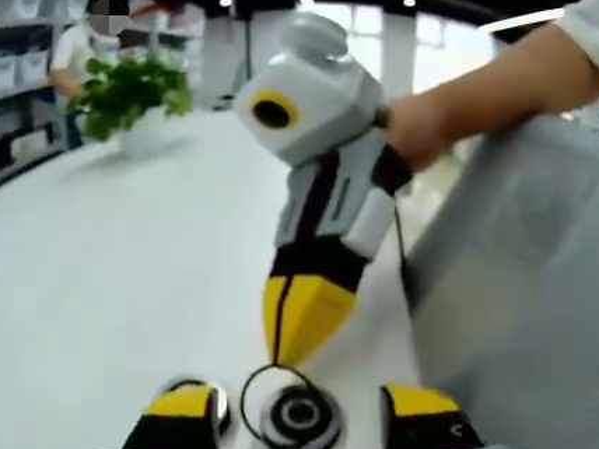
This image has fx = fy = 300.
From the camera, how far is the surface at <105, 127> in inches?
25.1

Say which is nearer to the lens: the surface at <269, 18> or the surface at <332, 315>.
surface at <332, 315>

What's the camera depth reading for the surface at <300, 0> in inches?
158.7

